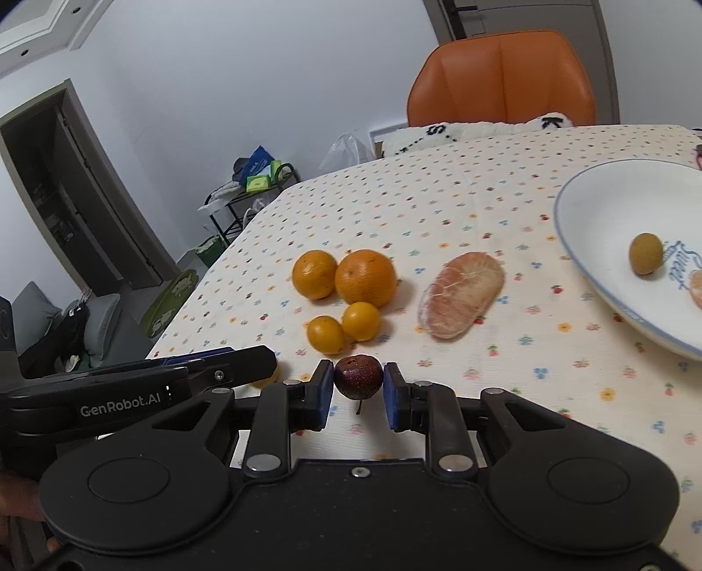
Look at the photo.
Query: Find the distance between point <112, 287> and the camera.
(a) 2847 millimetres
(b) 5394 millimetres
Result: (a)
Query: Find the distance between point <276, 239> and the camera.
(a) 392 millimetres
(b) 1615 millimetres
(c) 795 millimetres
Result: (a)
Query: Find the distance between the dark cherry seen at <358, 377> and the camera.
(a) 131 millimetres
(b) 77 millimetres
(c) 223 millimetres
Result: (a)
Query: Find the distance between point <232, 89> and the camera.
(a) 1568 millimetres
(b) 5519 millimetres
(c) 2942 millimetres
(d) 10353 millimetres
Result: (a)
